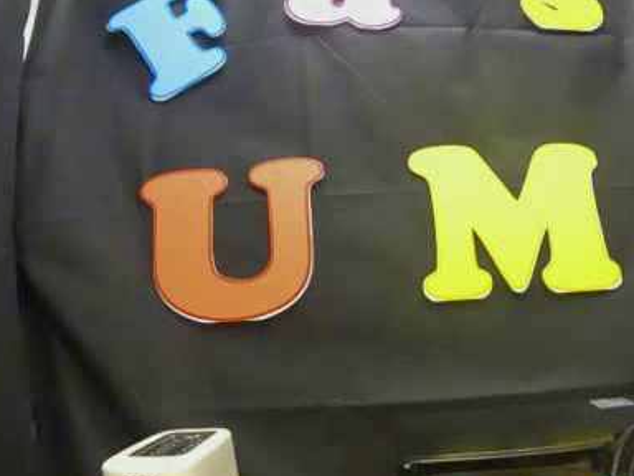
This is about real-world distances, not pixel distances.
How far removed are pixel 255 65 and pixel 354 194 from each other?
0.361m

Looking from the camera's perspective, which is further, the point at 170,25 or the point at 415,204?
the point at 170,25

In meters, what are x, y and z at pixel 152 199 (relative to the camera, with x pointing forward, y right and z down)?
(0.942, -0.299, -0.089)

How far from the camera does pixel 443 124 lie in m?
0.930

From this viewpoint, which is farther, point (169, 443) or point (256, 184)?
point (256, 184)

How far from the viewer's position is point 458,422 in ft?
2.611

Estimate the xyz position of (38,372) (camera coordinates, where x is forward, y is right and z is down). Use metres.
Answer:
(0.843, -0.512, 0.262)

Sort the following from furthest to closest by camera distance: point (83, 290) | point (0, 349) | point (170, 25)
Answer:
point (170, 25)
point (83, 290)
point (0, 349)

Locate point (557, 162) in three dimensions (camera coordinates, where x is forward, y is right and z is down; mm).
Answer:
(889, 434, -171)

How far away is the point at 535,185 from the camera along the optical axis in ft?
2.901

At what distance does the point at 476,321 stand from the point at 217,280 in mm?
447

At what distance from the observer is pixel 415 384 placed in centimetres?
82.1

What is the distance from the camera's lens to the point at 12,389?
761 millimetres

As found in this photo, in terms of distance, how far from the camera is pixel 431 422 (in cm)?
80.1

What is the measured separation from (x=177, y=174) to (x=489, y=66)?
638 millimetres

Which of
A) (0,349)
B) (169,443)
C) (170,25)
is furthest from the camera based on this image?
(170,25)

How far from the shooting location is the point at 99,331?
87.6 centimetres

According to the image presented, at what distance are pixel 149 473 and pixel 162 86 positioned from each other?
81.7 centimetres

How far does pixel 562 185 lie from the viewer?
2.883 ft

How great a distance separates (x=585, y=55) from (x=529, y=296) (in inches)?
22.93

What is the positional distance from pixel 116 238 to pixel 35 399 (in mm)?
368

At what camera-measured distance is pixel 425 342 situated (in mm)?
839

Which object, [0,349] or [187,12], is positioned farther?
[187,12]
